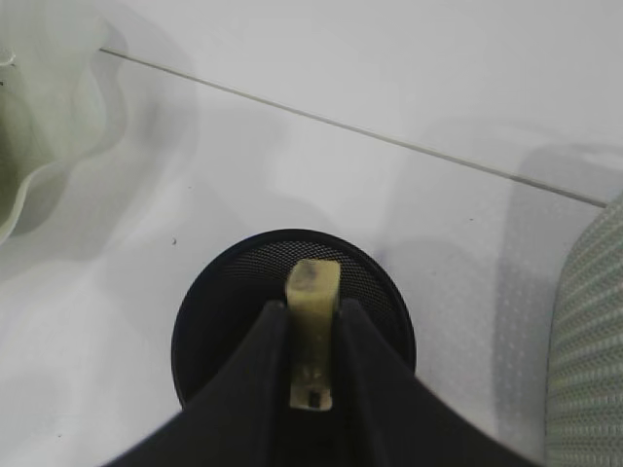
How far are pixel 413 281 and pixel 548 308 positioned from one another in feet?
0.259

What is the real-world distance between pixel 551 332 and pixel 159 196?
244 millimetres

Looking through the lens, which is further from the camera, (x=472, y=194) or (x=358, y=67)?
(x=358, y=67)

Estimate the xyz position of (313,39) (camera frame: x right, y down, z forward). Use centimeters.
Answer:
(0.0, -13.1, 35.7)

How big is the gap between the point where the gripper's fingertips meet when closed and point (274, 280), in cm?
7.1

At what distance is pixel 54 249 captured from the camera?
27.7cm

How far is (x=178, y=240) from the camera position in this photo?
283 millimetres

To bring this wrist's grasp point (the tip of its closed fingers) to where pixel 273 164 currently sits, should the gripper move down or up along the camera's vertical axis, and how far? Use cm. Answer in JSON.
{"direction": "up", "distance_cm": 5.8}

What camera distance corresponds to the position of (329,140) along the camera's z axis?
1.050 ft

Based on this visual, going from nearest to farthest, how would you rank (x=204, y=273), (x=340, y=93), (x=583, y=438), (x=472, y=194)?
1. (x=204, y=273)
2. (x=583, y=438)
3. (x=472, y=194)
4. (x=340, y=93)

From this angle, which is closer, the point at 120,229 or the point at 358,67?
the point at 120,229

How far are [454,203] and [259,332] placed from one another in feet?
0.760

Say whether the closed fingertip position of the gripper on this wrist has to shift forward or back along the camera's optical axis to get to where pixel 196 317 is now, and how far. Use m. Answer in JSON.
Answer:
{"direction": "forward", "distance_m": 0.047}

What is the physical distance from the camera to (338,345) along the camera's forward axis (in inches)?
4.03

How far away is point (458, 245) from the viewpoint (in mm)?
293

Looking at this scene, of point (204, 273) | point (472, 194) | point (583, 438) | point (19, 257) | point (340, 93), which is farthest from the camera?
point (340, 93)

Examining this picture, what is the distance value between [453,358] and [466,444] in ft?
0.705

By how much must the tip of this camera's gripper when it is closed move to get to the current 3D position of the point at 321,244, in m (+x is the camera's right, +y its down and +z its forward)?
(0.004, -0.014, 0.064)

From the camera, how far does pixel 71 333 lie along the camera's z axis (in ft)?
0.845

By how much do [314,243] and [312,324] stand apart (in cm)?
7.3

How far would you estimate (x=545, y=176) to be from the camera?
1.044 ft

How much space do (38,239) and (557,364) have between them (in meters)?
0.291

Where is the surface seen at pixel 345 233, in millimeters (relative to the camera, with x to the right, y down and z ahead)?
(19, 11, 292)

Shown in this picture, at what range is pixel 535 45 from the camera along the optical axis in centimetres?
36.7

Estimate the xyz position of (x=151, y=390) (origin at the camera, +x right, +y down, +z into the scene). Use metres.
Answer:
(-0.083, 0.091, 0.248)

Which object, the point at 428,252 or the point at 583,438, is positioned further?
the point at 428,252

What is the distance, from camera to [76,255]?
276mm
